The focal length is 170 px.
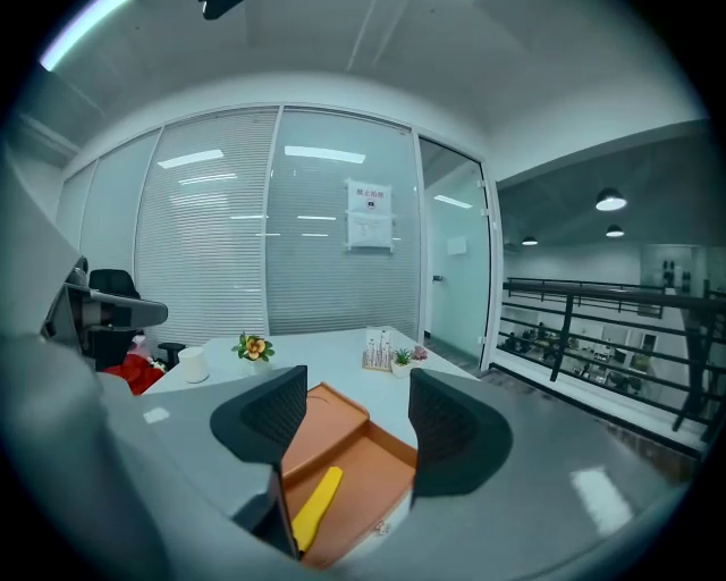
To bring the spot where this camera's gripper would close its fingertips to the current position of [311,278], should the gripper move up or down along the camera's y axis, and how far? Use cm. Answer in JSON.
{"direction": "up", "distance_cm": 10.4}

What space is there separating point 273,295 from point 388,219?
89.9 centimetres

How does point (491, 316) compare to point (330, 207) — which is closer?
point (330, 207)

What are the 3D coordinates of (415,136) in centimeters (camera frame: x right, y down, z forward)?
(46.2, -125.6, 113.1)

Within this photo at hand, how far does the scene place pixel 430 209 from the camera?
76.75 inches

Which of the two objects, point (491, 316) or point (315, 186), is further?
point (491, 316)

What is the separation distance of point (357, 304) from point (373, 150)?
1.128 meters

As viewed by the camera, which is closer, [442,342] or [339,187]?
[339,187]

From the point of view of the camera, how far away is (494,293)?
4.860 feet

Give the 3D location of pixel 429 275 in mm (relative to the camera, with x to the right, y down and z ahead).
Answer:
(947, -161, 2268)

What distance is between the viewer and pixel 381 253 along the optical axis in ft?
3.749

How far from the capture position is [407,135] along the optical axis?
1.128 m

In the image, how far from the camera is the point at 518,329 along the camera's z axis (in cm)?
154.7

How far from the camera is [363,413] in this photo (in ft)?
0.867

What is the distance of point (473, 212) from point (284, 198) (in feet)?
5.983

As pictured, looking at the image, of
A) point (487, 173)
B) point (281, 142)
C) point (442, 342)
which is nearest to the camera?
point (281, 142)

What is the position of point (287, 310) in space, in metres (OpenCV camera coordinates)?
(-0.453, 0.146, 1.016)

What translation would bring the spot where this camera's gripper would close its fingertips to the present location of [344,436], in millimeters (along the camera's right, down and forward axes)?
(-18, 180, 111)

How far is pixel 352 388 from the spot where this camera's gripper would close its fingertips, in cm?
39.8

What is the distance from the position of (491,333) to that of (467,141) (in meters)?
2.026

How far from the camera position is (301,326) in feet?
3.429

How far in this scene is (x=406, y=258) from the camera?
119.4 centimetres

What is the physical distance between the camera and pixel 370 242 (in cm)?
110.9

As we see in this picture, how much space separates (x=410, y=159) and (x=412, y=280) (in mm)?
964

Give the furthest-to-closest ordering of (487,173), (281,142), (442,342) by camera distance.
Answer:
(442,342) > (487,173) > (281,142)

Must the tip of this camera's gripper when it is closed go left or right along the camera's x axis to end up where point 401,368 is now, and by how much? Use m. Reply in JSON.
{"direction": "right", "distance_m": 0.126}

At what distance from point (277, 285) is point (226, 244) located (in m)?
0.415
